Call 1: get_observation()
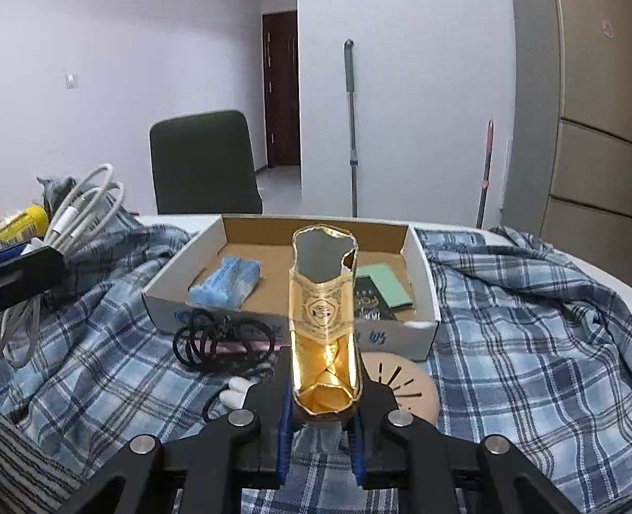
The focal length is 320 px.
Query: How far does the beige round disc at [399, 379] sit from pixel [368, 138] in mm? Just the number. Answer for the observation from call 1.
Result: 1303
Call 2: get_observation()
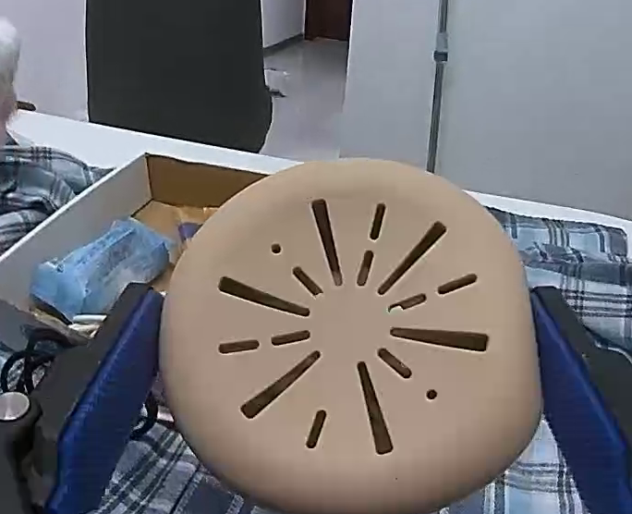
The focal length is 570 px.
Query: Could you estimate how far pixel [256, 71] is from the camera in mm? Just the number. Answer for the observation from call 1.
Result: 3575
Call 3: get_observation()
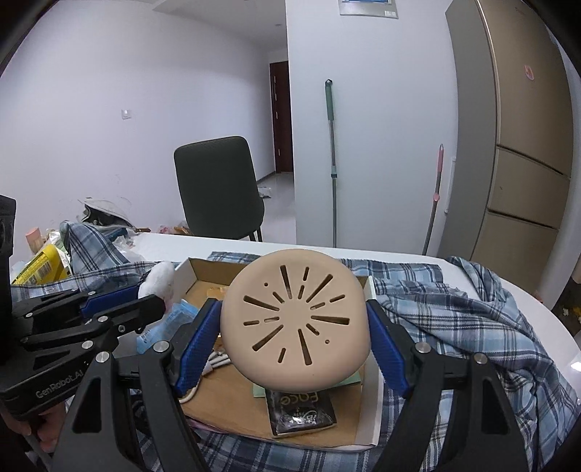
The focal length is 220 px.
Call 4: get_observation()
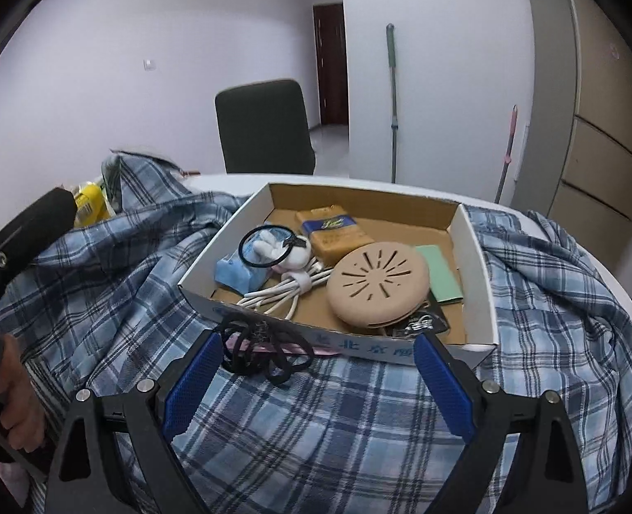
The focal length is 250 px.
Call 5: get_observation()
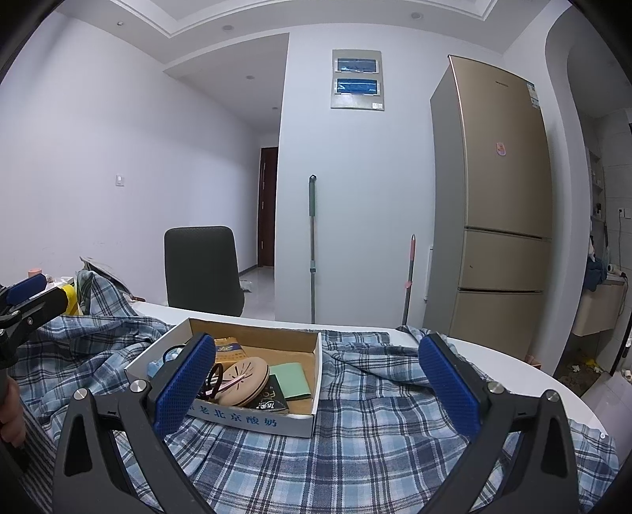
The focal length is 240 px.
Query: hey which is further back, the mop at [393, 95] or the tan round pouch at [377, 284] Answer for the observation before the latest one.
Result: mop
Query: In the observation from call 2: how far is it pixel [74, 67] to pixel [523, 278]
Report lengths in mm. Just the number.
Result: 2414
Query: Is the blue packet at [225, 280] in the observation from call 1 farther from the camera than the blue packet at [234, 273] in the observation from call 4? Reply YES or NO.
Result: YES
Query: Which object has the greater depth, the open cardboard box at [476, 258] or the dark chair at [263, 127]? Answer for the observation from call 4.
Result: dark chair
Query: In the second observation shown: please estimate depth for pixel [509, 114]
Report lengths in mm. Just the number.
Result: 1335
